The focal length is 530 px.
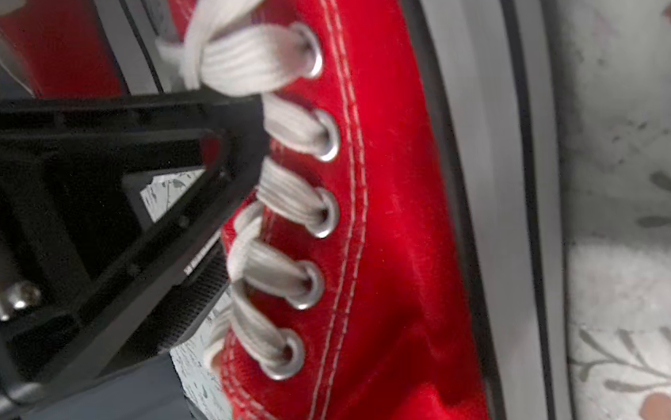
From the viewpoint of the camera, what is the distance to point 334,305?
0.116 metres

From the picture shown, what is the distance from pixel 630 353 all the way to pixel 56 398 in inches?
5.09

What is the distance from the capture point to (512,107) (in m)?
0.094

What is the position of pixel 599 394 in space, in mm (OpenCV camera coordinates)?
(63, 41, 114)

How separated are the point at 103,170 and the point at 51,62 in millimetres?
177

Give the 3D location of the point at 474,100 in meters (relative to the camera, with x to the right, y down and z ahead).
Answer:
(0.024, -0.017, 0.091)

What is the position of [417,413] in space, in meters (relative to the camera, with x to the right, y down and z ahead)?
(0.018, 0.042, 0.112)

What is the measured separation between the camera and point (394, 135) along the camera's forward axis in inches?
4.01

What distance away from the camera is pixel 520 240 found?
0.099 meters

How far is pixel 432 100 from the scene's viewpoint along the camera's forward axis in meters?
0.091

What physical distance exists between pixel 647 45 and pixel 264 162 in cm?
8.1

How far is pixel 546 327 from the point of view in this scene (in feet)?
0.345

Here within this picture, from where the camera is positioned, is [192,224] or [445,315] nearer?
[445,315]

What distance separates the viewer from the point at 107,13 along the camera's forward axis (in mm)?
307

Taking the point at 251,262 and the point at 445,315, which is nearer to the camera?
the point at 445,315

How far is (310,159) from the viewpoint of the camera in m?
0.120

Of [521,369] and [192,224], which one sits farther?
[192,224]

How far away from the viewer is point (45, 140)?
0.449 feet

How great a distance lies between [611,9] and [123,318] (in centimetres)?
11.7

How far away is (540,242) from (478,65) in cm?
3.5

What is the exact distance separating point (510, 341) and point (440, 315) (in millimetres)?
15
